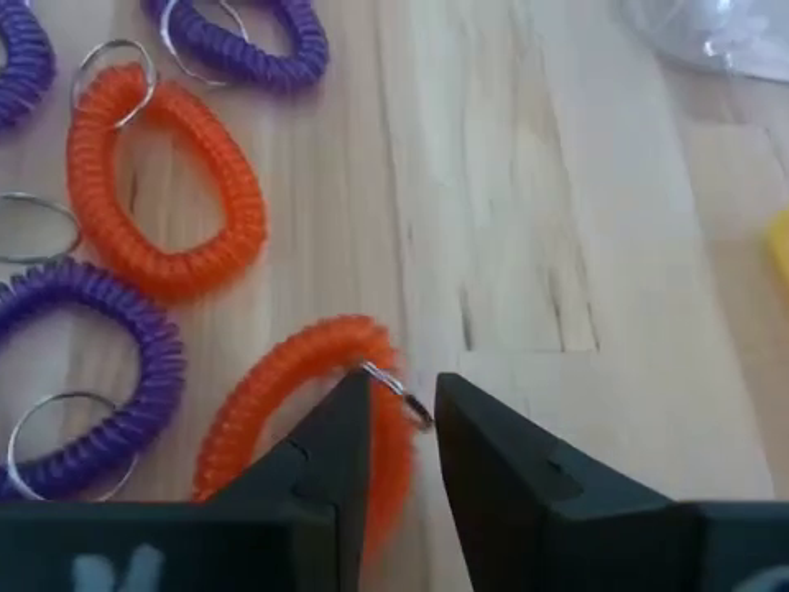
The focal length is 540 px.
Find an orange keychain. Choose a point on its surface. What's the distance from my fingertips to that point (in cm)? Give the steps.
Where the fingertips would meet: at (402, 391), depth ≈ 10.9 cm
Orange keychain: at (125, 92), depth ≈ 13.2 cm
Forward = object depth - fingertip depth = 13.2 - 10.9 = 2.3 cm
Right of the fingertips ≈ -6.7 cm
Down from the fingertips ≈ -7.0 cm
Straight-line distance = √(forward² + right² + down²) = √(2.3² + (-6.7)² + (-7.0)²) = 10.0 cm
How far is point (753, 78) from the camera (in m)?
0.189
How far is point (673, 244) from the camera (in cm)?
15.8
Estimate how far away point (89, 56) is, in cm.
14.0
